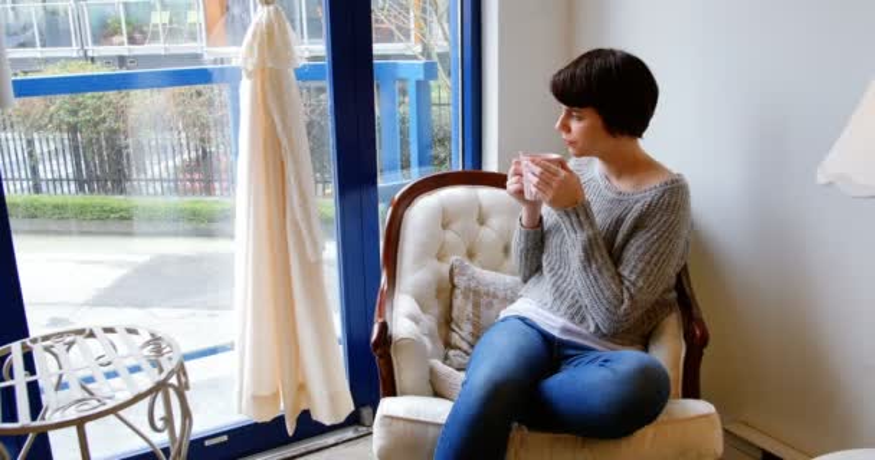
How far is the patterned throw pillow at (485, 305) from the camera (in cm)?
183.2
